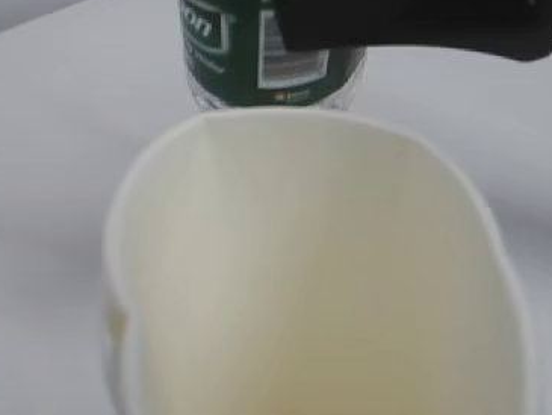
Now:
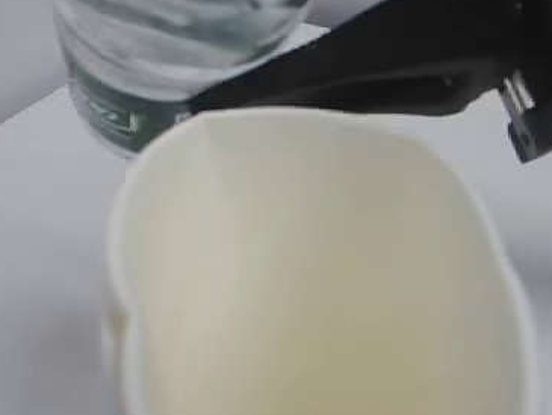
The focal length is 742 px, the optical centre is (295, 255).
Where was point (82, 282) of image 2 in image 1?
[92, 171]
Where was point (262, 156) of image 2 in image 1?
moved
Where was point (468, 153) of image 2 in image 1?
[489, 110]
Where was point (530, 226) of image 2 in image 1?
[541, 181]
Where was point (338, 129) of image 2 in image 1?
moved
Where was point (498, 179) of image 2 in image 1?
[515, 136]
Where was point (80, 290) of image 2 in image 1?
[90, 177]
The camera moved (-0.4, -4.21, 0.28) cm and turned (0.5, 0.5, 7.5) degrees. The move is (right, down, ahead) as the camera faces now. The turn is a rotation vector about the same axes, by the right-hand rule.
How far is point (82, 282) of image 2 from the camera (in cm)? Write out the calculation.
Match in image 1: (92, 171)
Lens distortion: small
Without the rotation = (92, 171) rotated by (-0.5, -0.5, -7.5) degrees = (76, 205)
Disparity in y = 205 - 282 = -77 px
Pixels from centre = 205 - 255 = -50 px
Depth = (focal length × move down - pixels from centre × move ahead) / disparity = (742 × (-4.21) - (-50) × 0.28) / (-77) = (-3123.82 - (-14)) / (-77) = -3109.82 / (-77) = 40.4 cm
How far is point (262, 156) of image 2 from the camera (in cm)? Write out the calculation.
Match in image 1: it moved, so can't triangulate
Depth ≈ 13.1 cm
